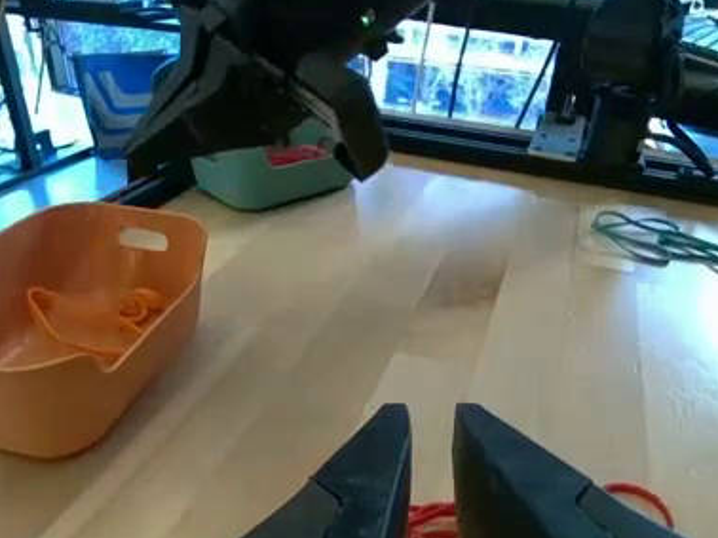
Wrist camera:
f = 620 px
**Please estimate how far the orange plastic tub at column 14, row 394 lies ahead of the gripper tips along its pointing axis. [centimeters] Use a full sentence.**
Along where the gripper points, the separation between its tips and the orange plastic tub is 11.7 cm.

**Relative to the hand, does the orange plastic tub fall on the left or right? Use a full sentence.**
Measured against the claw, the orange plastic tub lies left.

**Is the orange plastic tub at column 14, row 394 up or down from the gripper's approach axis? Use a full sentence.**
In the end effector's frame, the vertical direction toward the orange plastic tub at column 14, row 394 is down.

